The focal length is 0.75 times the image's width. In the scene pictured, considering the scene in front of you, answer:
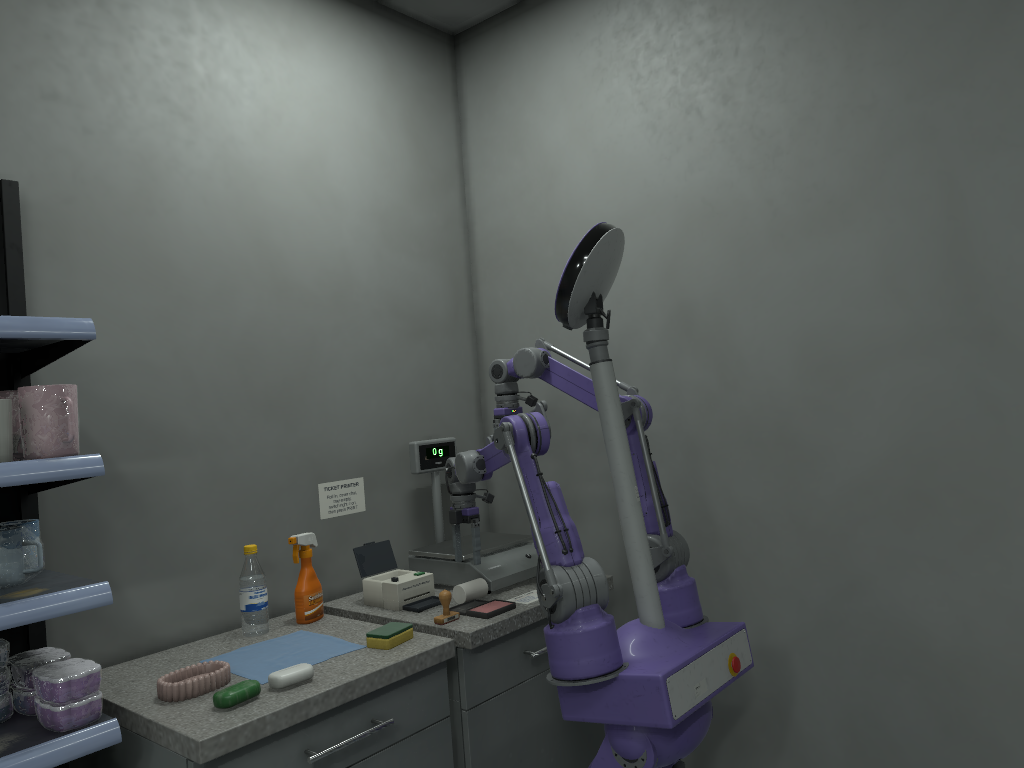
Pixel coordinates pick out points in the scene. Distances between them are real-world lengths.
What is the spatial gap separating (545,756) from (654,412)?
0.98m

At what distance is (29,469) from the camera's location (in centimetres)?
124.7

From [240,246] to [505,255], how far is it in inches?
35.68

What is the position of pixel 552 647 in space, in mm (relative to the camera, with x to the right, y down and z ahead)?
(80, 522, 1536)

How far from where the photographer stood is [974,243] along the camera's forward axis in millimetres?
1737

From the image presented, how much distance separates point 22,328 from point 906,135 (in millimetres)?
1874

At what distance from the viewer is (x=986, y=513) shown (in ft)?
5.70

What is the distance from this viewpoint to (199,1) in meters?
2.01

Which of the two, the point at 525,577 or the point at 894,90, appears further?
the point at 525,577

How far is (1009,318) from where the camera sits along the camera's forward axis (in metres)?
1.70

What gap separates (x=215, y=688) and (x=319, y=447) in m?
0.80

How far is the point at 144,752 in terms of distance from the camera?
1.41 metres

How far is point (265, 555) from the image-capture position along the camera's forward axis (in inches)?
80.36

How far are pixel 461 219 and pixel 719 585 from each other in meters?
1.47

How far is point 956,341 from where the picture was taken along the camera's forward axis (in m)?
1.77

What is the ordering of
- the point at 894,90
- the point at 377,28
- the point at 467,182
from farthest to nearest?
the point at 467,182 → the point at 377,28 → the point at 894,90

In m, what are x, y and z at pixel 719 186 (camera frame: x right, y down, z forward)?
(0.568, -0.541, 2.124)

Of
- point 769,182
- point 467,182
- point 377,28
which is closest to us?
point 769,182

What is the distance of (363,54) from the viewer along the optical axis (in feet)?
7.96

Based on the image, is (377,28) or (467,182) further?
(467,182)

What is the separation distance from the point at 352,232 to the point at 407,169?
0.34 metres

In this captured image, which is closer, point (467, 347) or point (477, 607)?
point (477, 607)

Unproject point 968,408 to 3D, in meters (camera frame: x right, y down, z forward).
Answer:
(1.033, 0.055, 1.755)
